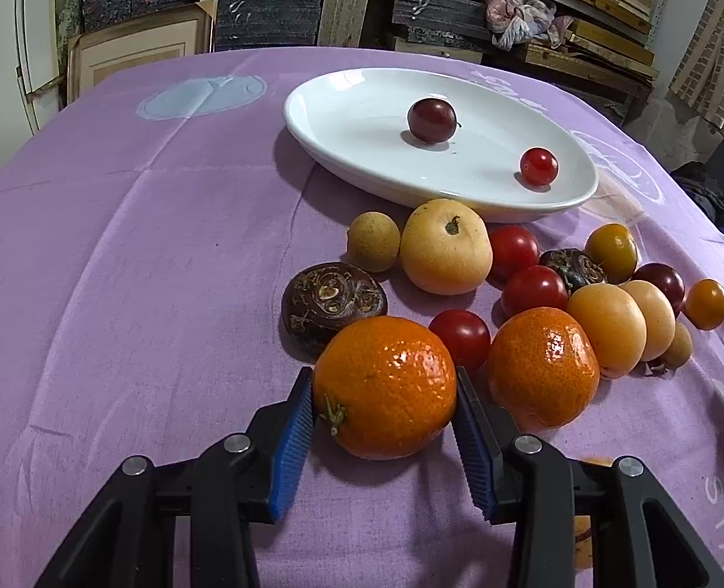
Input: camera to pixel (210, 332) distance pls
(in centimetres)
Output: 14.9
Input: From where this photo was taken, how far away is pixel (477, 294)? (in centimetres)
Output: 17.7
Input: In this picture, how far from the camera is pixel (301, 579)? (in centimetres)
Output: 9.0
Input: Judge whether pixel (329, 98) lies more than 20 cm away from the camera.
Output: Yes.
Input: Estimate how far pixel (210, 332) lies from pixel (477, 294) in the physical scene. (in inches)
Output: 5.2
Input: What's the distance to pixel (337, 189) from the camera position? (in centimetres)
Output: 22.6
